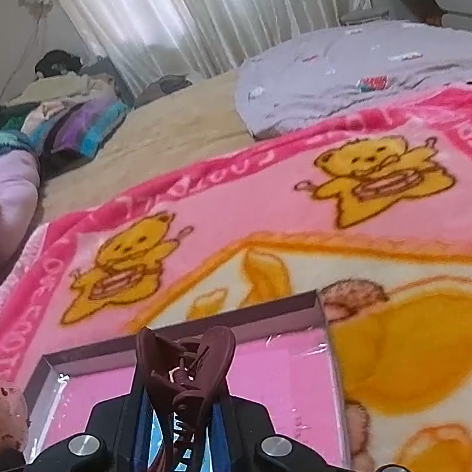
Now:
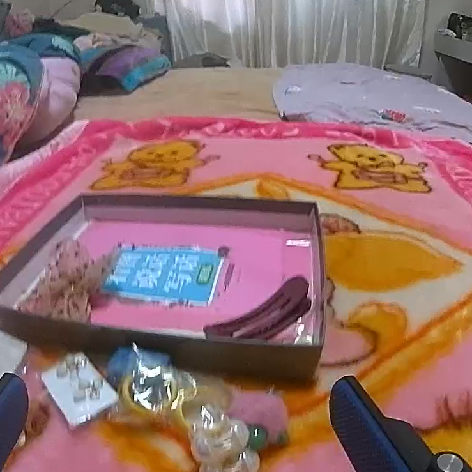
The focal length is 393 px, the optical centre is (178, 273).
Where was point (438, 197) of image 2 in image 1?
[466, 187]
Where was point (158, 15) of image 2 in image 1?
[100, 58]
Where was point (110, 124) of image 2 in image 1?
[70, 220]
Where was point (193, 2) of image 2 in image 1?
[128, 31]
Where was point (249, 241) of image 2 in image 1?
[247, 365]
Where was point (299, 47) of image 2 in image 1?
[249, 35]
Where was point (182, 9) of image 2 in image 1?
[121, 42]
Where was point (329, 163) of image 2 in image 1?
[322, 189]
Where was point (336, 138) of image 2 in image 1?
[321, 145]
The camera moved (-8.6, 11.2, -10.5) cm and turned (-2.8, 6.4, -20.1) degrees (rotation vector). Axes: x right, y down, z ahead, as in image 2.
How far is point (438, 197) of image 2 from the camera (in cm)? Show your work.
Match in image 1: (466, 187)
Lens distortion: too large to triangulate
Estimated depth ≈ 48.7 cm
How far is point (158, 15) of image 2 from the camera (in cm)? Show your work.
Match in image 1: (100, 58)
Lens distortion: too large to triangulate
Estimated depth ≈ 231.2 cm
